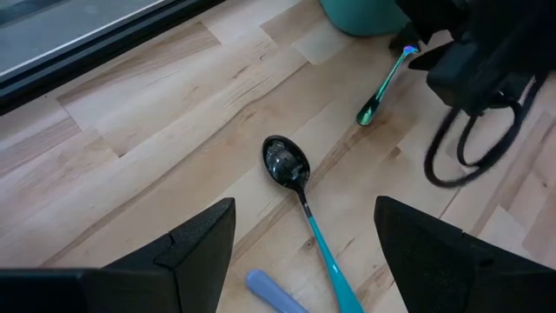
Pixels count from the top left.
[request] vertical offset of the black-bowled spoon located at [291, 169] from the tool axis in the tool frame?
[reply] Down: 48 mm.
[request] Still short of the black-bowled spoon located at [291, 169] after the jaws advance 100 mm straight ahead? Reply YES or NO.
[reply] YES.
